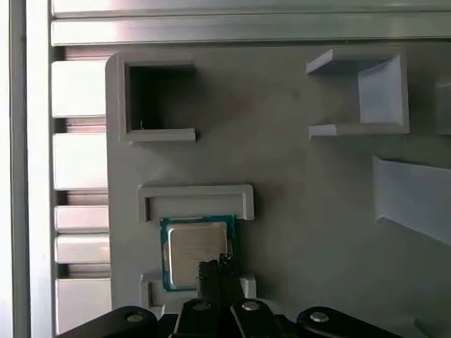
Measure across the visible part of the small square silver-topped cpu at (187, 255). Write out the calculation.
Real size ≈ 2.7 cm
Edges: (165, 256), (219, 254)
Size in pixels = √((219 − 165)² + (256 − 254)²) = 54 px
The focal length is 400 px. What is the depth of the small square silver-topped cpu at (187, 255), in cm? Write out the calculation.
Distance from the camera = focal length × real size / size in pixels = 400 × 2.7 / 54 = 20.0 cm
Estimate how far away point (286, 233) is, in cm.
20.9
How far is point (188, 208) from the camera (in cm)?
20.0
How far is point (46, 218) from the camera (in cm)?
21.7
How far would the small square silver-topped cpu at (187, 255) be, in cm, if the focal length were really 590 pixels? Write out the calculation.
Distance from the camera = focal length × real size / size in pixels = 590 × 2.7 / 54 = 29.5 cm
